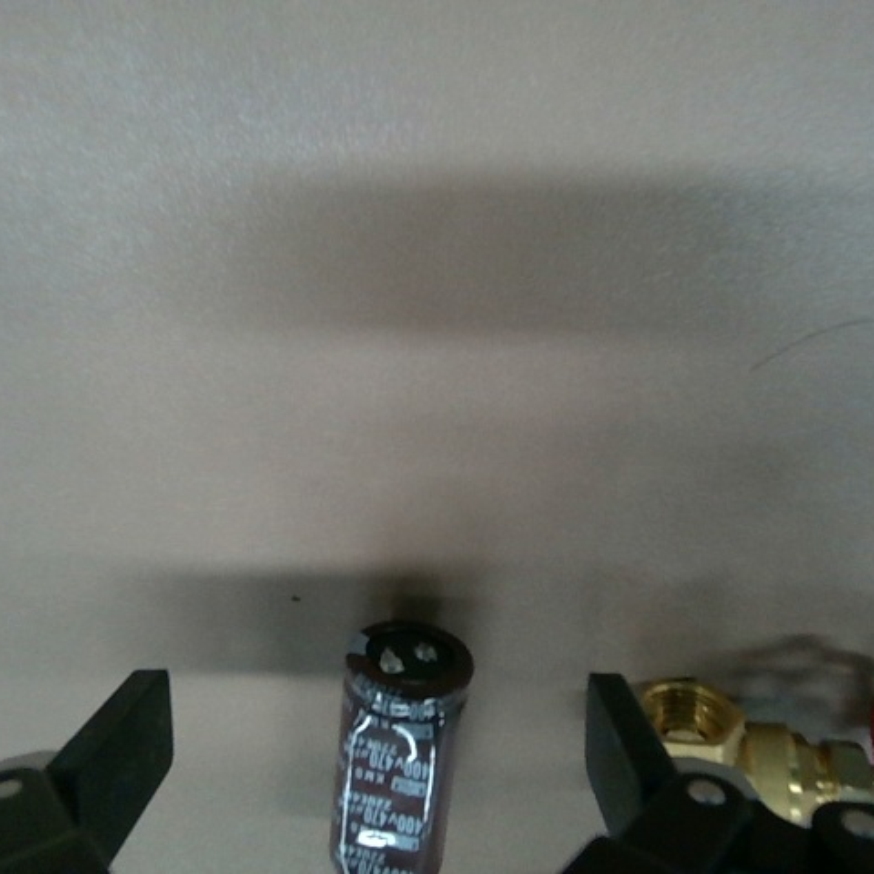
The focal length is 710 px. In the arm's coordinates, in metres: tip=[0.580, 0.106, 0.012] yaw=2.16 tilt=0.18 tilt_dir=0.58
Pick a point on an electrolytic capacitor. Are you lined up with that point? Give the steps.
Electrolytic capacitor: at (403, 747)
Going straight down, the gripper lands at: (378, 711)
Error right in the picture ≈ 0.006 m
Error up in the picture ≈ -0.004 m
Picture right, in the arm's axes = (cos(yaw), sin(yaw)) = (cos(2.16), sin(2.16)) = (-0.556, 0.831)
Picture up, in the arm's axes = (-sin(yaw), cos(yaw)) = (-0.831, -0.556)
Move = error right × picture right + error up × picture up = 0.006 × (-0.556, 0.831) + (-0.004) × (-0.831, -0.556) = (0.000, 0.007) m
Goal = tip + move = (0.580, 0.106) + (0.000, 0.007) = (0.580, 0.113) m
Length of the move = √(0.000² + 0.007²) = 0.007 m
Lined up (within 0.02 m)? 0.007 < 0.02, so yes
